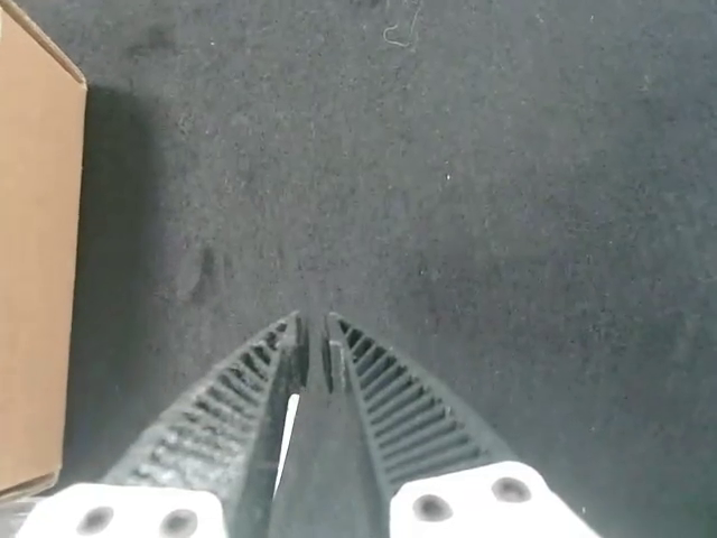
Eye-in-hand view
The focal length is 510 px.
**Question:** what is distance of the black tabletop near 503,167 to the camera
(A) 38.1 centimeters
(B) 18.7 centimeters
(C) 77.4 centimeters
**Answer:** B

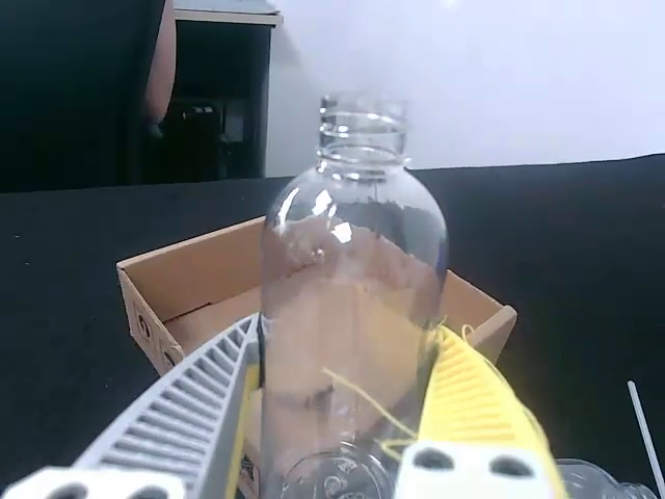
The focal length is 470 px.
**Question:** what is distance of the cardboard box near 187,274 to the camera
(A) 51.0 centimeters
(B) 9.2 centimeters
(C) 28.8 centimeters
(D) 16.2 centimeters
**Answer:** C

